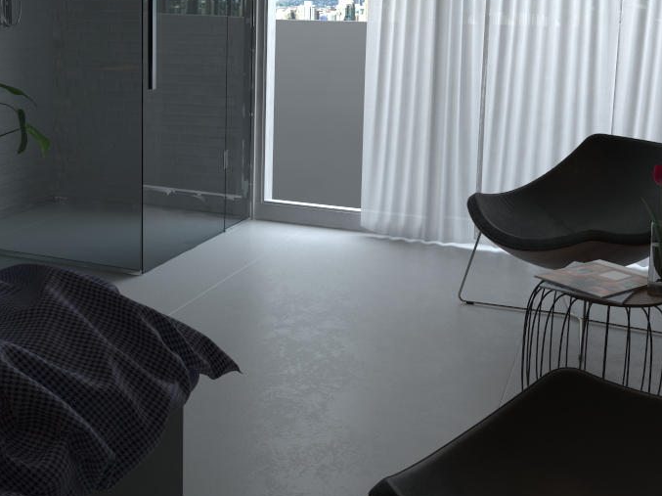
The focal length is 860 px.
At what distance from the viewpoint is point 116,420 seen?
154cm

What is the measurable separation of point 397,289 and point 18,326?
238 centimetres

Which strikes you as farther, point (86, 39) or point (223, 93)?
point (223, 93)

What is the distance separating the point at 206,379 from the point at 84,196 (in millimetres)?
1401

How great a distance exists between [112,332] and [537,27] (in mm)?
3082

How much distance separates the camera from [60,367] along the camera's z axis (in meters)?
1.52

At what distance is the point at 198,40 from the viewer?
4059 mm

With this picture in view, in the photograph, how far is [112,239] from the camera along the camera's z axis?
12.7 ft

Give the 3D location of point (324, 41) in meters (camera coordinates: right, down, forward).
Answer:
(-0.03, -1.12, 4.61)

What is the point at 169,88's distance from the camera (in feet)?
12.6

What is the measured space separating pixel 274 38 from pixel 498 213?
182 cm

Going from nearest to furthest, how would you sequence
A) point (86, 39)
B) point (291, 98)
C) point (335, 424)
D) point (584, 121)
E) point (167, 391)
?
point (167, 391)
point (335, 424)
point (86, 39)
point (584, 121)
point (291, 98)

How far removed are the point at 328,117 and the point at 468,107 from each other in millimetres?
801

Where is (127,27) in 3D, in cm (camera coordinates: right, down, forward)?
(-87, -94, 358)

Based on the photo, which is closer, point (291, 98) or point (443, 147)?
point (443, 147)

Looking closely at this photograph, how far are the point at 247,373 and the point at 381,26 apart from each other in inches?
84.5

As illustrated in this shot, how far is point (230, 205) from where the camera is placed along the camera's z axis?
4.65 metres

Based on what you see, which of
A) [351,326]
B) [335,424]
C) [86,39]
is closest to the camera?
[335,424]

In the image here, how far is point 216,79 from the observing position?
4.29 meters

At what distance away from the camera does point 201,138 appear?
13.9 ft

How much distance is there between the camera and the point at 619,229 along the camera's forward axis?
11.5 ft

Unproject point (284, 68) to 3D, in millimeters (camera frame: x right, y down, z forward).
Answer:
(-259, -991, 4722)
